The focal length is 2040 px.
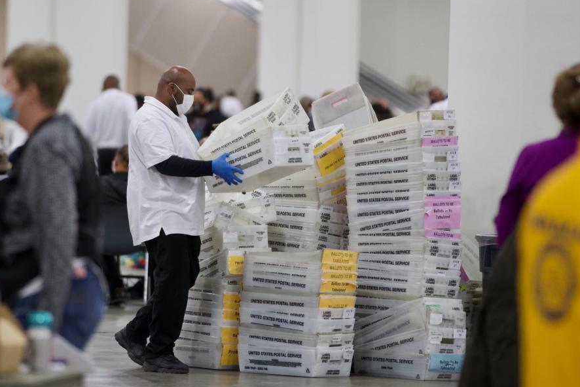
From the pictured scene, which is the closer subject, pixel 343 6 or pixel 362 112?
pixel 362 112

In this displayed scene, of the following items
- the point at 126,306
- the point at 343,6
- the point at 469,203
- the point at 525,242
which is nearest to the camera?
the point at 525,242

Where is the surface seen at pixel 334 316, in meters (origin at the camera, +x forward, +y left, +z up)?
(12.44, -0.27, -0.75)

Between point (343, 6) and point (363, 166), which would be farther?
point (343, 6)

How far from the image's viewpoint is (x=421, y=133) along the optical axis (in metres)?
12.6

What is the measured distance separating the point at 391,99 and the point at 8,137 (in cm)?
1204

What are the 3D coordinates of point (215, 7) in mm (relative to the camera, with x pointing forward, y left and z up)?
(50294, 1829, 4577)

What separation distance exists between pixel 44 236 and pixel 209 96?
21.1 meters

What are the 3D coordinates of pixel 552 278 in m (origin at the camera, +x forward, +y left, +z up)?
(4.24, -0.55, -0.18)

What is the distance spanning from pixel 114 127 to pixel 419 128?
11.0 m

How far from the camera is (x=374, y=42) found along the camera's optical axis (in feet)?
138

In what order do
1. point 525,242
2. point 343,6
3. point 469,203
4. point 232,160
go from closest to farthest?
1. point 525,242
2. point 232,160
3. point 469,203
4. point 343,6

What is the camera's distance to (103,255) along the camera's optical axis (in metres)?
20.1

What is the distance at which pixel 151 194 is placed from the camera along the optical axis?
1194cm

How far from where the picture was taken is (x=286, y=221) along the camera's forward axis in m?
13.2

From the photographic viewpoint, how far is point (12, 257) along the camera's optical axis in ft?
19.1

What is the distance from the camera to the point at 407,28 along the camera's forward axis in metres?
40.9

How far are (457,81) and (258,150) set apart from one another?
2.90 meters

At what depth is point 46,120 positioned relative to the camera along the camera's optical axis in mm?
6094

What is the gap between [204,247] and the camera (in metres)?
13.4

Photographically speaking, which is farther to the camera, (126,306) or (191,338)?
(126,306)

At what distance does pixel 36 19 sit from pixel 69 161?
2281 centimetres

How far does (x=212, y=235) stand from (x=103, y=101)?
1040 cm
